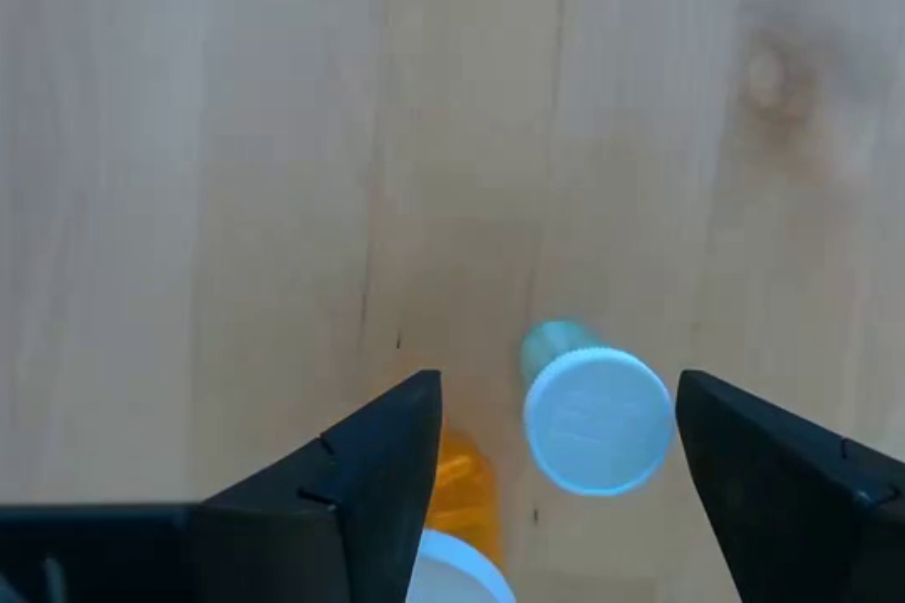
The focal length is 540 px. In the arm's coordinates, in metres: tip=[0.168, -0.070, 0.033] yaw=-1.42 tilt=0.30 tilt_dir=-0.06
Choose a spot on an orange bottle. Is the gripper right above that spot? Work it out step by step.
Orange bottle: pixel (463, 478)
Spot straight below the gripper: (557, 400)
Gap right in the image ≈ -0.020 m
Gap up in the image ≈ -0.032 m
Image right, in the arm's axes = (cos(yaw), sin(yaw)) = (cos(-1.42), sin(-1.42)) = (0.150, -0.989)
Image up, in the arm's axes = (-sin(yaw), cos(yaw)) = (0.989, 0.150)
Move = gap right · image right + gap up · image up = -0.020 · (0.150, -0.989) + (-0.032) · (0.989, 0.150) = (-0.035, 0.015) m
New position = tip + move = (0.168, -0.070) + (-0.035, 0.015) = (0.133, -0.055) m
Distance to move = √((-0.035)² + 0.015²) = 0.038 m
Lined up (within 0.02 m)? 0.038 ≥ 0.02, so no
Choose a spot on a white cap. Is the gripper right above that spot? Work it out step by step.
White cap: pixel (595, 417)
Spot straight below the gripper: (557, 400)
Gap right in the image ≈ 0.004 m
Gap up in the image ≈ 0.000 m
Image right, in the arm's axes = (cos(yaw), sin(yaw)) = (cos(-1.42), sin(-1.42)) = (0.150, -0.989)
Image up, in the arm's axes = (-sin(yaw), cos(yaw)) = (0.989, 0.150)
Move = gap right · image right + gap up · image up = 0.004 · (0.150, -0.989) + 0.000 · (0.989, 0.150) = (0.001, -0.004) m
New position = tip + move = (0.168, -0.070) + (0.001, -0.004) = (0.169, -0.074) m
Distance to move = √(0.001² + (-0.004)²) = 0.004 m
Lined up (within 0.02 m)? 0.004 < 0.02, so yes
